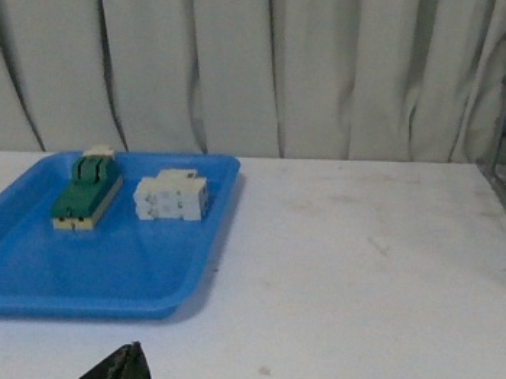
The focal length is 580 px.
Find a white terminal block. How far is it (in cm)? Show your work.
Position in the image: (174, 194)
Opposite edges: (133, 195), (207, 195)
Apparent size = 207 − 133 = 74 px
True size ≈ 8.2 cm
Depth = focal length × true size ÷ apparent size = 580 × 8.2 ÷ 74 = 64.3 cm
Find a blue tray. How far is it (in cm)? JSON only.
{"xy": [7, 263], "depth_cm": 58.3}
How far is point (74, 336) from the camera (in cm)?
49.4
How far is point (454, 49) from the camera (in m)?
0.68
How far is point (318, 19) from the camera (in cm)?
68.5
